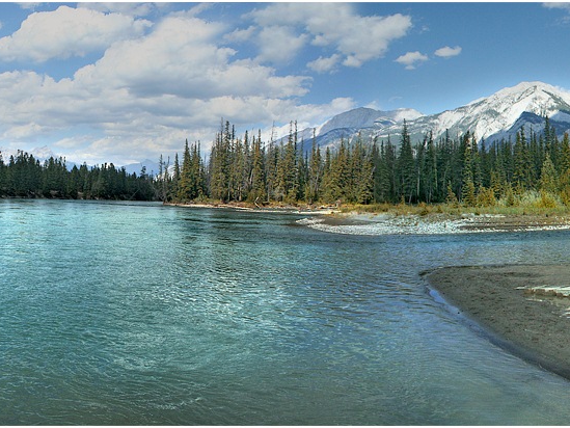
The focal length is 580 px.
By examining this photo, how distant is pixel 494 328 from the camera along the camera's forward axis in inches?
416

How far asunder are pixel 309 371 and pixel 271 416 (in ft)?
5.57

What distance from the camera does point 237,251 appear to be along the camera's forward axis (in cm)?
2753

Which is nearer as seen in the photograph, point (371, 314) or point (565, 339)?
point (565, 339)

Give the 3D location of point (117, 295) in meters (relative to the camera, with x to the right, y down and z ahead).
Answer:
(-4.09, 2.06, 15.59)

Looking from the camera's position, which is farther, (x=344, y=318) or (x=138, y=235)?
(x=138, y=235)

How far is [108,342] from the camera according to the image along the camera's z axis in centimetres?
1070

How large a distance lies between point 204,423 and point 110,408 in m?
1.27

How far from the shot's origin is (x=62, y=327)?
1191 centimetres

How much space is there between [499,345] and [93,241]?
88.4 feet

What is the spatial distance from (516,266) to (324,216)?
49650mm

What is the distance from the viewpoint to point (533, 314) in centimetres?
1126

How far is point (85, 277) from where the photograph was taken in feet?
61.7

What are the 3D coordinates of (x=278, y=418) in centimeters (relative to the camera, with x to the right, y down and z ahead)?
(-4, 231, 666)

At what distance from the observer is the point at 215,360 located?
918 cm

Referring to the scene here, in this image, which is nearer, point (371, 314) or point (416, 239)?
point (371, 314)

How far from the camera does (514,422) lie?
6002 millimetres

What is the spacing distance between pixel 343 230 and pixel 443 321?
32.4 meters

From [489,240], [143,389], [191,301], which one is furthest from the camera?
[489,240]

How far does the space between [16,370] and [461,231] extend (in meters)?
34.7

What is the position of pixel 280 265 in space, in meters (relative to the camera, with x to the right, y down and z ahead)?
(-0.05, 1.91, 21.83)

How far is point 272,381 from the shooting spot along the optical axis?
26.2ft

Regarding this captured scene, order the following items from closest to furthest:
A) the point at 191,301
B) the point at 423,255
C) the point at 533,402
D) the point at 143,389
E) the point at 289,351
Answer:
the point at 533,402
the point at 143,389
the point at 289,351
the point at 191,301
the point at 423,255
